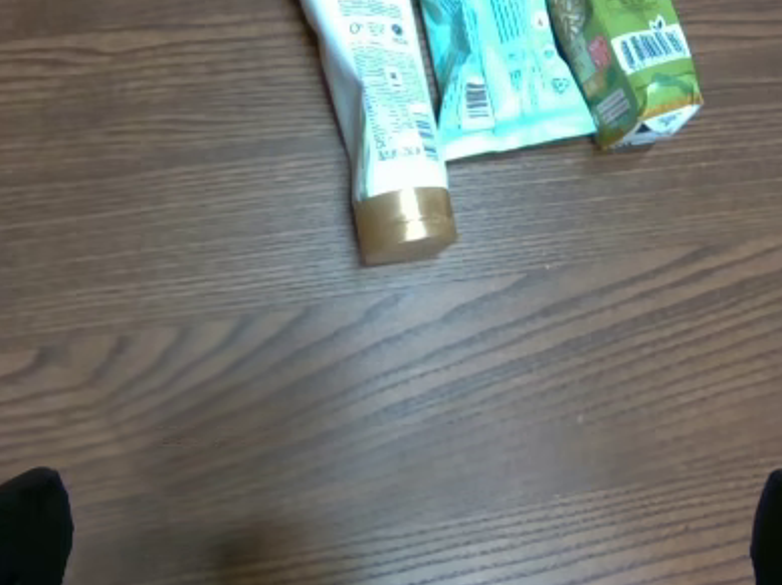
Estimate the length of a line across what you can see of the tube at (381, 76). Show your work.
Physical span ≈ 4.8 cm
Edge pixels: (331, 88), (423, 68)
Apparent span = √((423 − 331)² + (88 − 68)²) = 94 px
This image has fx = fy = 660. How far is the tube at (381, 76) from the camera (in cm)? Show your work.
Distance from the camera = focal length × physical span ÷ apparent span = 660 × 4.8 ÷ 94 = 33.7 cm
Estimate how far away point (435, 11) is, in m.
0.346
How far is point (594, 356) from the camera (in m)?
0.355
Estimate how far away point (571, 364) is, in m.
0.354
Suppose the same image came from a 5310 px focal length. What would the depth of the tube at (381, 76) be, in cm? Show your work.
Distance from the camera = focal length × physical span ÷ apparent span = 5310 × 4.8 ÷ 94 = 271.1 cm
